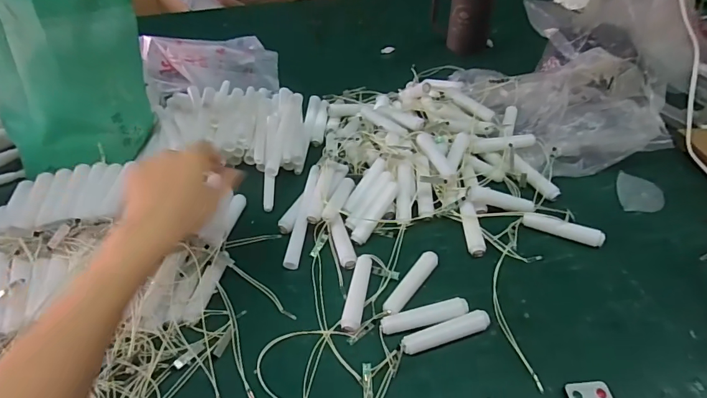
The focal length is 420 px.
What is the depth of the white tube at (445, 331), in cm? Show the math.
Endpoints: (401, 348), (489, 317)
Physical size ≈ 9.2 cm
Apparent size = √((489 - 401)² + (348 - 317)²) = 93 px
Distance from the camera = focal length × physical size / apparent size = 420 × 9.2 / 93 = 41.5 cm
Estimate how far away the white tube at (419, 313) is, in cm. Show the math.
Endpoints: (380, 327), (468, 304)
Physical size ≈ 9.2 cm
Apparent size = √((468 - 380)² + (327 - 304)²) = 91 px
Distance from the camera = focal length × physical size / apparent size = 420 × 9.2 / 91 = 42.5 cm
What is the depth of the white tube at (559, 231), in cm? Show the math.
Endpoints: (522, 216), (605, 240)
Physical size ≈ 10.4 cm
Apparent size = √((605 - 522)² + (240 - 216)²) = 86 px
Distance from the camera = focal length × physical size / apparent size = 420 × 10.4 / 86 = 50.8 cm
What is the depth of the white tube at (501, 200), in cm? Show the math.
Endpoints: (467, 192), (535, 209)
Physical size ≈ 8.7 cm
Apparent size = √((535 - 467)² + (209 - 192)²) = 70 px
Distance from the camera = focal length × physical size / apparent size = 420 × 8.7 / 70 = 52.2 cm
